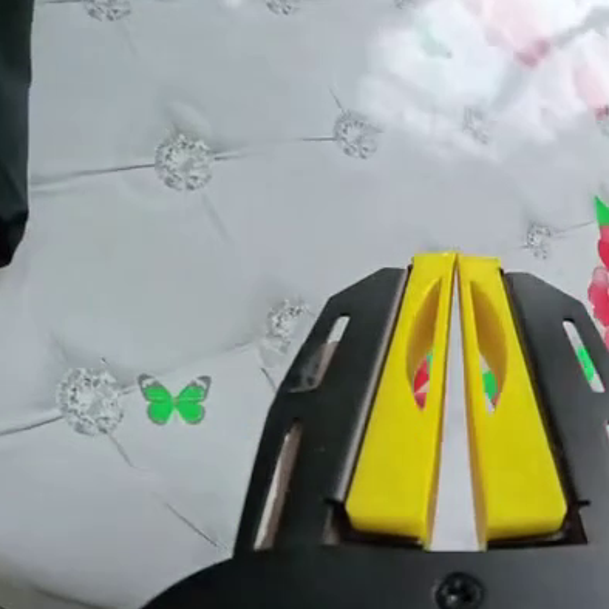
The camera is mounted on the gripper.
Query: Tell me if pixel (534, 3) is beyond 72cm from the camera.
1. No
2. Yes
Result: 1
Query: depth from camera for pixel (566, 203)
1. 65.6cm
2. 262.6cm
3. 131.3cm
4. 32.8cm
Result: 4
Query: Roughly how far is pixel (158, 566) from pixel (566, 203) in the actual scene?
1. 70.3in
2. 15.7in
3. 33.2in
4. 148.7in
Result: 2
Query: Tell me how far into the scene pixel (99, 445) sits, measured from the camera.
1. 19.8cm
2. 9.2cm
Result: 1
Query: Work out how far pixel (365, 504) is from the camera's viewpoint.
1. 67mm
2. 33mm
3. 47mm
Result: 1
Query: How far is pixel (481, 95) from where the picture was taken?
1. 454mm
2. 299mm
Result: 2
